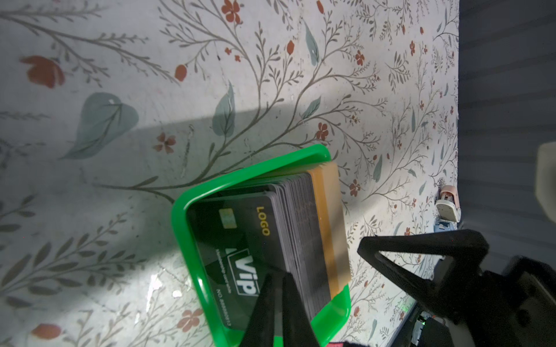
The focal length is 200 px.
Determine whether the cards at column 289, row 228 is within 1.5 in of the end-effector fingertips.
Yes.
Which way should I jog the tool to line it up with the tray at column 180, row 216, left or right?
Left.
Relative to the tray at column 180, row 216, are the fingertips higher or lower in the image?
Lower.
